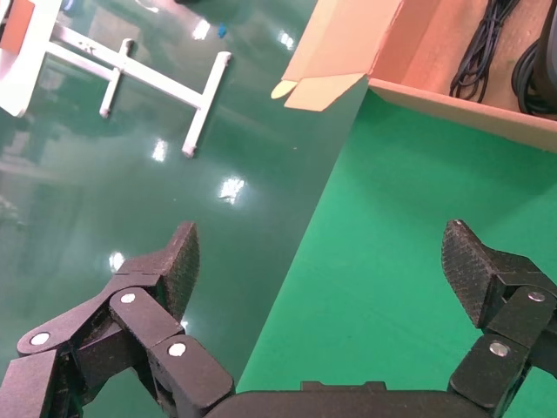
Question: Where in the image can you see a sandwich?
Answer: no sandwich in this image

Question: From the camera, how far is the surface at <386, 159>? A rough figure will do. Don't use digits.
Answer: thirty-eight centimetres

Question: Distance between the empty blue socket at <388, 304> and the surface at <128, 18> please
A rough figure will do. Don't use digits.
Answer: no empty blue socket visible

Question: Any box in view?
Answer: yes

